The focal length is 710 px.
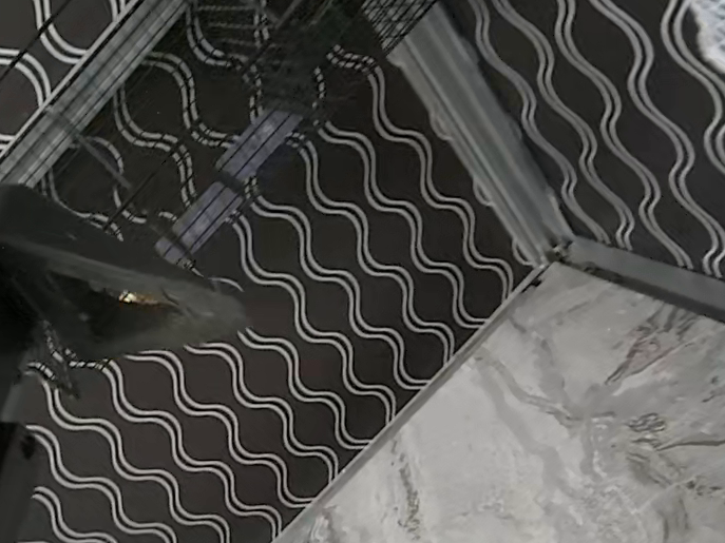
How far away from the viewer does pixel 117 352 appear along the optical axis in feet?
0.75

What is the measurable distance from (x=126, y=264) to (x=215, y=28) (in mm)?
414

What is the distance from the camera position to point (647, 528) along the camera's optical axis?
19.30 inches

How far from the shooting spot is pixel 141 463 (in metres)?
0.62

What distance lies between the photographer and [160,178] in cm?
56.9

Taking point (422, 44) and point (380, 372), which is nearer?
point (422, 44)

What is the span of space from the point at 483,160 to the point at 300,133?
0.17 m

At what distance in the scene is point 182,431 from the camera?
0.64 metres

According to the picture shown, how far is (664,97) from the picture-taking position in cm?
53.4

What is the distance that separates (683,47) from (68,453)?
525 millimetres

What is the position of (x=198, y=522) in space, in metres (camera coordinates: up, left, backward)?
(-0.234, 0.164, -0.667)

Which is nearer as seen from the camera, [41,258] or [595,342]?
[41,258]

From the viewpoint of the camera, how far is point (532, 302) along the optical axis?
68.3 cm

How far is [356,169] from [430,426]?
0.734 ft

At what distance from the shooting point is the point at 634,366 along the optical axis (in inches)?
22.85

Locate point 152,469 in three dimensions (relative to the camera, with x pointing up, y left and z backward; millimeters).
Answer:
(-175, 199, -628)

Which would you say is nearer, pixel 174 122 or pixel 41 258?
pixel 41 258

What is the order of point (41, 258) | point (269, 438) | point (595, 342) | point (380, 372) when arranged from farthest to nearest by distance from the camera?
1. point (380, 372)
2. point (269, 438)
3. point (595, 342)
4. point (41, 258)

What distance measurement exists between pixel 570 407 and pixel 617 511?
0.09 metres

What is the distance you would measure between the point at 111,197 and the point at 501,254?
395 mm

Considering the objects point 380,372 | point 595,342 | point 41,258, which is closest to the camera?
point 41,258

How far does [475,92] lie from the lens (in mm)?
658

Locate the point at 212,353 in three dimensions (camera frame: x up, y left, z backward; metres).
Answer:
(-0.070, 0.140, -0.632)
